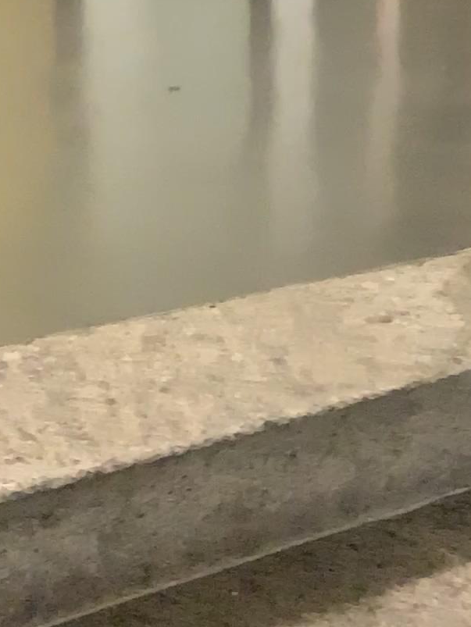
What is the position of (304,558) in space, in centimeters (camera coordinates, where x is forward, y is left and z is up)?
(131, -7, -26)

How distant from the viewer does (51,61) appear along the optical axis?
2.73 m

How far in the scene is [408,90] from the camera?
8.37 ft

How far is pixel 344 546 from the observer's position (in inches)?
52.5

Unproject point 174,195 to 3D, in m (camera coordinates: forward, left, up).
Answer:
(1.90, 0.09, 0.18)

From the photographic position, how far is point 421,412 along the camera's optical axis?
4.47ft

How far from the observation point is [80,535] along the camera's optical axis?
1.20 m

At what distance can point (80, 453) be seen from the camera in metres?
1.19

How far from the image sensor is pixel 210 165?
80.6 inches

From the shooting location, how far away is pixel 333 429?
1.32 m

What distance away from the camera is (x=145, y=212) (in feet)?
5.99
